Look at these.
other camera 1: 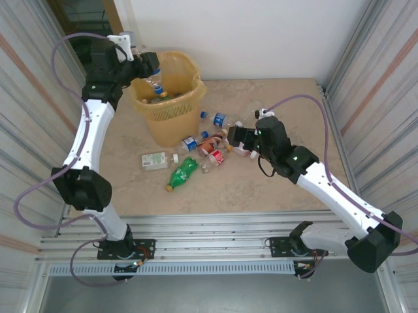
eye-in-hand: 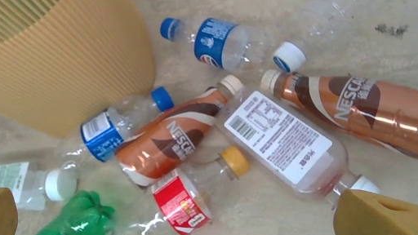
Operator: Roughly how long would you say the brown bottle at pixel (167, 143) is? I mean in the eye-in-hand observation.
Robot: 6.2in
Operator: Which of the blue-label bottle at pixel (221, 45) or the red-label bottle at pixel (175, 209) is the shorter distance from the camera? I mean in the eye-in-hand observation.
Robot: the red-label bottle
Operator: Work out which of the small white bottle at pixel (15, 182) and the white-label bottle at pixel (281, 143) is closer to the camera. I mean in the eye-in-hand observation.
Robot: the white-label bottle
